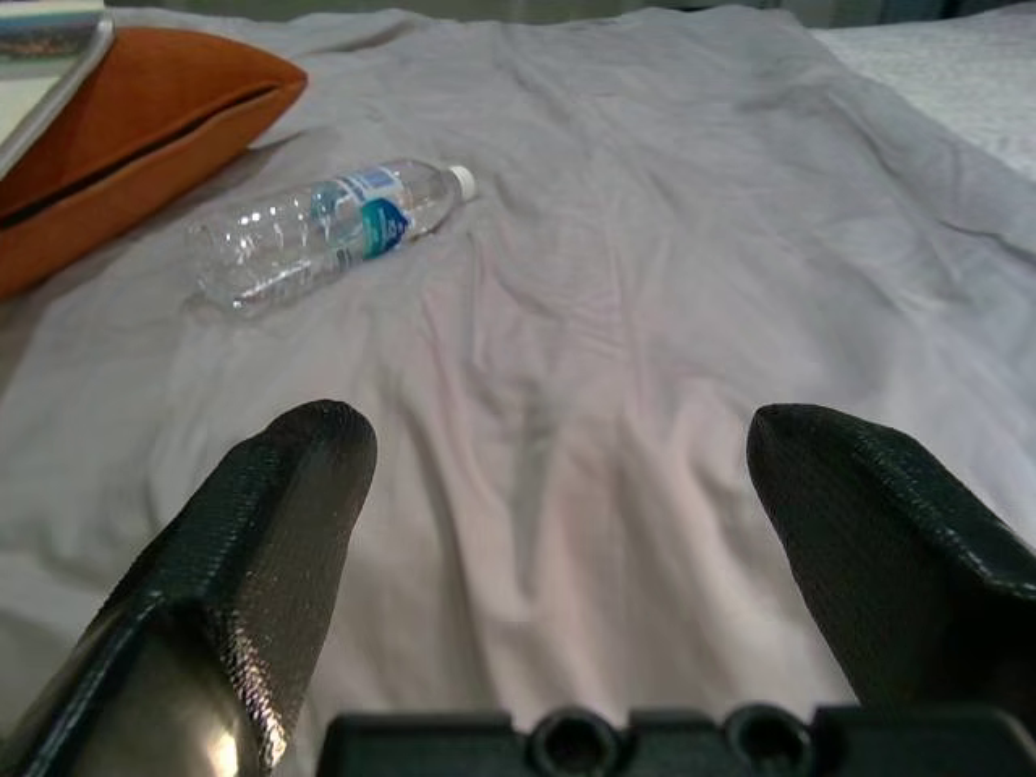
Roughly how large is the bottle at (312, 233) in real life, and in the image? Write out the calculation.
Actual span ≈ 20.9 cm
Opposite edges: (195, 276), (471, 176)
Apparent span = sqrt((471 - 195)^2 + (276 - 176)^2) = 294 px
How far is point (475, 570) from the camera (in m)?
0.26
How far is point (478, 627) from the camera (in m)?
0.25
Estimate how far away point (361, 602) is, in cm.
26.7
